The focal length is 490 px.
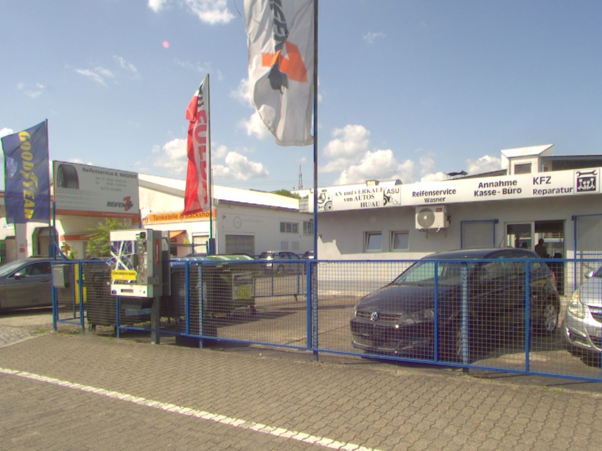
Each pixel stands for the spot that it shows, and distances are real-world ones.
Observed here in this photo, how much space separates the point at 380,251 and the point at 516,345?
9203 mm

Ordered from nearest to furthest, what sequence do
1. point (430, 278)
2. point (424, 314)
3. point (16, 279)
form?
point (430, 278), point (424, 314), point (16, 279)

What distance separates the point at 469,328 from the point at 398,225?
10.7 m

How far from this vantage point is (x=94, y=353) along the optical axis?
7158 mm

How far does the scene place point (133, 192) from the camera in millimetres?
11321

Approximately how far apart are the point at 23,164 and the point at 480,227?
15291mm

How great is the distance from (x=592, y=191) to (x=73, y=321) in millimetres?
12806

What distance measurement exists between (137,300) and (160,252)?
0.84 m

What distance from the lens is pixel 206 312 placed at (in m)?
8.10

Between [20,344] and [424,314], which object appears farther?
[20,344]

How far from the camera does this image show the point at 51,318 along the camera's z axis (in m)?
11.8

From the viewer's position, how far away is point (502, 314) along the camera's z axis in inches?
192

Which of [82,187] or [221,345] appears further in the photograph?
[82,187]

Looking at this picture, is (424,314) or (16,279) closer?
(424,314)

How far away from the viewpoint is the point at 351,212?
16665 mm

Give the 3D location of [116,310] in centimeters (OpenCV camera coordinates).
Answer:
(-328, 147, 884)

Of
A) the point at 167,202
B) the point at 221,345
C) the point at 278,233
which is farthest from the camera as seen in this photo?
the point at 278,233

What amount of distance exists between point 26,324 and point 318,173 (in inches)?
313

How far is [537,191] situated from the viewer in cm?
1266

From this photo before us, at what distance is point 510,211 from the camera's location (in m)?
13.7

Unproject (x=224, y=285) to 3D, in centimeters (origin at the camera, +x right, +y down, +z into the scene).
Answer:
(-173, 133, 1124)

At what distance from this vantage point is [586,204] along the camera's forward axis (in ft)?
41.2

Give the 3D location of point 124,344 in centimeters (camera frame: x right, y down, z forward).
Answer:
(-276, 181, 773)
